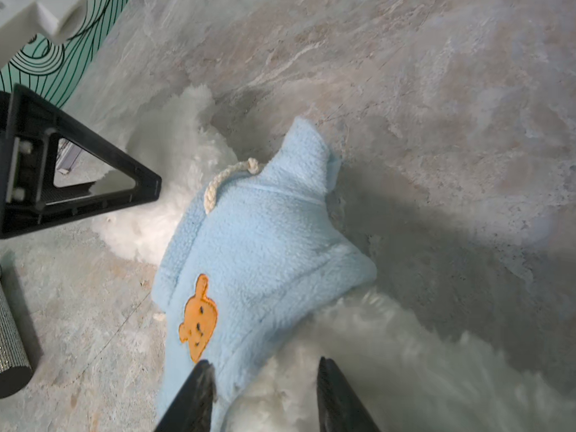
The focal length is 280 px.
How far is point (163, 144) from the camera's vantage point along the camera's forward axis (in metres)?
0.192

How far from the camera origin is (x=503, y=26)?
23.0cm

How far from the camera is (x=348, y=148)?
0.244 m

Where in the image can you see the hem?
(230, 383)

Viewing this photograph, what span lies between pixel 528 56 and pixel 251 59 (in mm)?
258

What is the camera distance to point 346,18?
0.301 m

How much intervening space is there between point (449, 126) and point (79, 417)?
397 millimetres

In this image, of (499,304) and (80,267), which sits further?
(80,267)

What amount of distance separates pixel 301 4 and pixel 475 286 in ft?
1.093

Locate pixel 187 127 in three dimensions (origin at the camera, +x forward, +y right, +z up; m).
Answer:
(0.192, -0.070, 0.058)

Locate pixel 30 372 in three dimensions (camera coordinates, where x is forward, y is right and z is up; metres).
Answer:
(0.295, -0.288, -0.164)

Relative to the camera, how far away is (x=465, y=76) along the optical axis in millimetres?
227

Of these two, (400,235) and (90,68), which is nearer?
(400,235)

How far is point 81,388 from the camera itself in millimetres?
265

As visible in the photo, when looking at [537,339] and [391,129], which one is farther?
[391,129]

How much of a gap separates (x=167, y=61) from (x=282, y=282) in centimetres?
43.6

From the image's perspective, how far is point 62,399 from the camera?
0.270 m

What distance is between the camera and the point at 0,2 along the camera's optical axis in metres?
0.133
